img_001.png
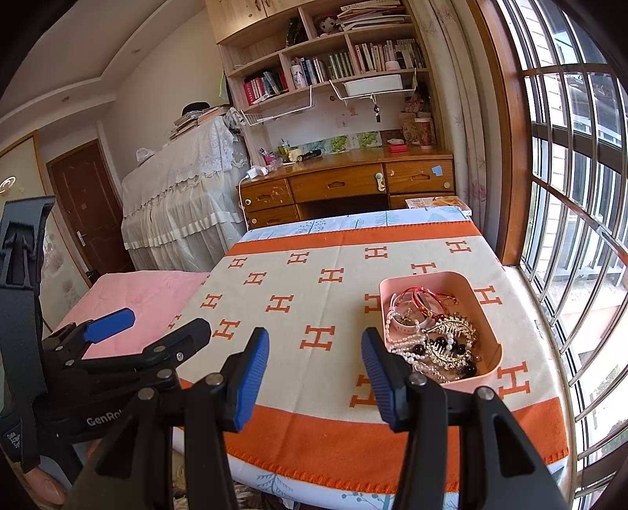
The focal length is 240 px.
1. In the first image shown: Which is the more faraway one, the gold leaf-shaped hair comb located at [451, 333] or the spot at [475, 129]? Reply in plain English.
The spot at [475, 129] is the more distant one.
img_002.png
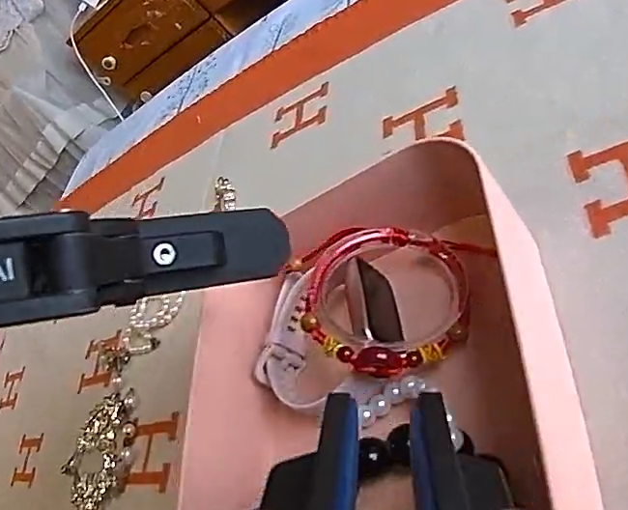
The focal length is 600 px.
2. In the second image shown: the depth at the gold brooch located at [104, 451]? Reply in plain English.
325 mm.
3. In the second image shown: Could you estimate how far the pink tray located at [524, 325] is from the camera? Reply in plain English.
About 141 mm.
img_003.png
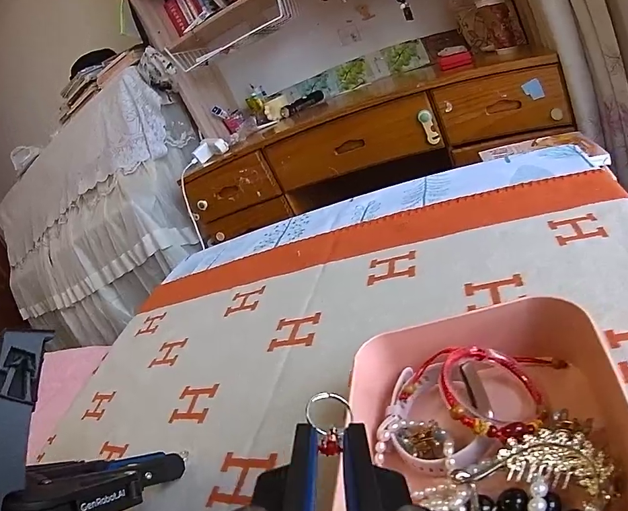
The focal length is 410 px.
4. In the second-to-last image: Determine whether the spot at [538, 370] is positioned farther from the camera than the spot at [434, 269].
nope
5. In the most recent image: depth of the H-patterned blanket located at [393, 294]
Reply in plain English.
I'd estimate 339 mm.
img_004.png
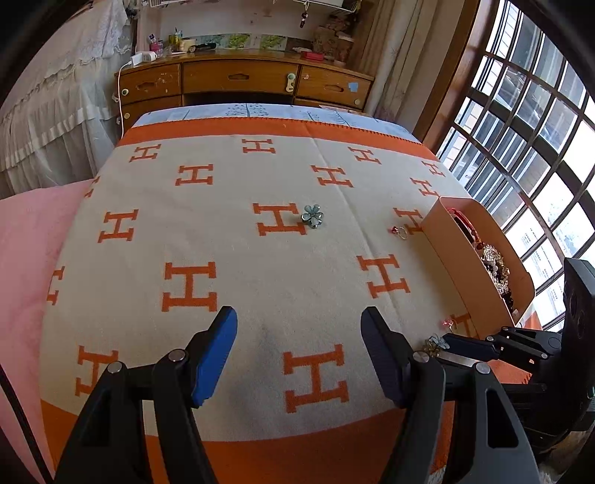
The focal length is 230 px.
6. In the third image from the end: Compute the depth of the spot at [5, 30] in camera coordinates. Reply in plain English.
About 1286 mm from the camera.
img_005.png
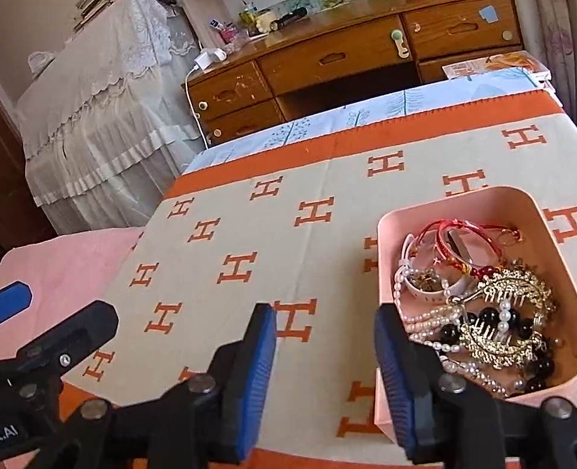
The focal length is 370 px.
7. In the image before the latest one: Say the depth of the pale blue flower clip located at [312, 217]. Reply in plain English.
The camera is 221 mm from the pale blue flower clip located at [312, 217].
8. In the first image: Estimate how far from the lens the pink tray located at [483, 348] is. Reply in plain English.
It's roughly 224 mm from the lens.
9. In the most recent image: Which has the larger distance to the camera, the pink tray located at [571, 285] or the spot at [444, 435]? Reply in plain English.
The pink tray located at [571, 285], it's more distant.
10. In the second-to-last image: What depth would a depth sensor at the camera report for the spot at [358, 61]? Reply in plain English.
834 mm from the camera.
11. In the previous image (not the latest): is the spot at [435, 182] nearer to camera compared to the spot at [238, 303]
nope
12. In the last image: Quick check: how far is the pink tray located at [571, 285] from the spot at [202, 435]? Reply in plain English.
I'd say 215 mm.
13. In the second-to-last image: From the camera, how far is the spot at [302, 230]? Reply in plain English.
221 mm.
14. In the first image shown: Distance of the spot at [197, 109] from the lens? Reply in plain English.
Close to 1316 mm.
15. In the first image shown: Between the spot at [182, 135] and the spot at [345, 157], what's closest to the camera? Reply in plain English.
Pretty sure it's the spot at [345, 157].
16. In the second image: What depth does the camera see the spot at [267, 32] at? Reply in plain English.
Approximately 534 mm.
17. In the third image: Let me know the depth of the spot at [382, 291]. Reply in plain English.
Roughly 352 mm from the viewpoint.
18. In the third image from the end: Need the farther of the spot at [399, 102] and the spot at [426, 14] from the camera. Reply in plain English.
The spot at [426, 14] is further.
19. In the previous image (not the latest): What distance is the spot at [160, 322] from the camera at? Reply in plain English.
It's roughly 145 mm from the lens.
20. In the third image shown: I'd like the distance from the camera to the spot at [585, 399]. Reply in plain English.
About 169 mm.
